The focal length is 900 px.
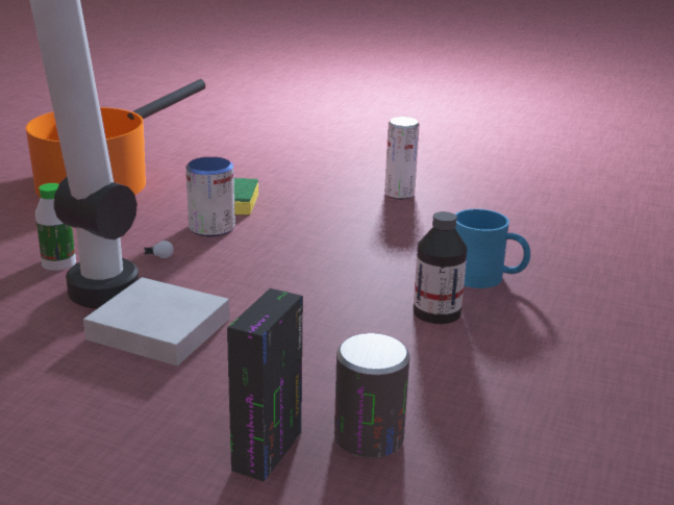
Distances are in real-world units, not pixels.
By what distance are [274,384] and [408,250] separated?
0.559m

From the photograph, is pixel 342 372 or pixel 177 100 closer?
pixel 342 372

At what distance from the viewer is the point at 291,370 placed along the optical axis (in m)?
0.905

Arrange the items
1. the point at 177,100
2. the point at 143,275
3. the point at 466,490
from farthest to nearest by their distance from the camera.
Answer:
the point at 177,100, the point at 143,275, the point at 466,490

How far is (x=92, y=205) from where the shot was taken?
1136 millimetres

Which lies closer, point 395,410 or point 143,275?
point 395,410

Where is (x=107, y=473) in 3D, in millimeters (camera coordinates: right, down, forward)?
(-230, 222, 900)

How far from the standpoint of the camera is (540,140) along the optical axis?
74.12 inches

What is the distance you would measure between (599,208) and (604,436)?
65.5 centimetres

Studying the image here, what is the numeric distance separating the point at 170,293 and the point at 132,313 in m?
0.069

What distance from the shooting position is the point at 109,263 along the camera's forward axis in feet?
3.923

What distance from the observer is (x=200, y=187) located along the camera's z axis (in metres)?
1.376

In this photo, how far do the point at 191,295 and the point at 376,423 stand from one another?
36.9 cm

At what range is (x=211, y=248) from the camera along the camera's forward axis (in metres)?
1.377

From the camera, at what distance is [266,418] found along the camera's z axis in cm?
86.9

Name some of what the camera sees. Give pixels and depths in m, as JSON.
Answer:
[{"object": "can", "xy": [371, 396], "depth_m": 0.897}, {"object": "bottle", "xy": [440, 272], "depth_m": 1.156}]

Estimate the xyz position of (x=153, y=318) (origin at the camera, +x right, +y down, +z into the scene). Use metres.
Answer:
(-0.229, 0.082, 1.119)

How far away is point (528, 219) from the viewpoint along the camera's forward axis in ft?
4.952
